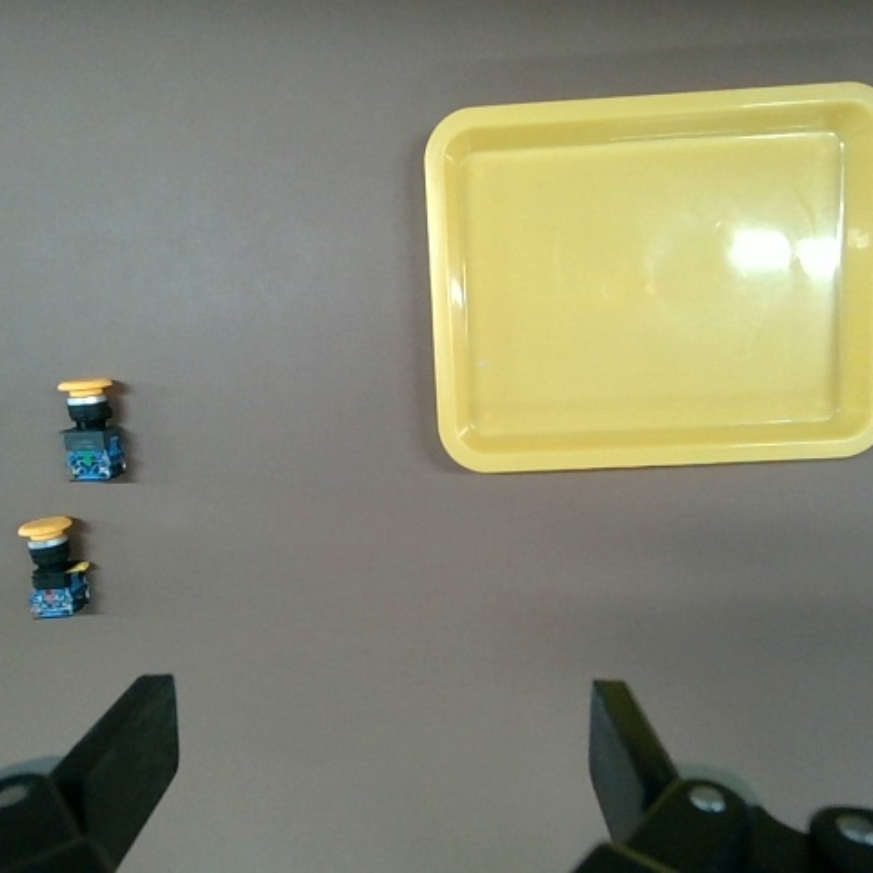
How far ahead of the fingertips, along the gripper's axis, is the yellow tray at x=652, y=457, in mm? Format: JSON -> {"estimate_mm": 364}
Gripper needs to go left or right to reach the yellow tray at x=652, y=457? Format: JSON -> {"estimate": "right"}
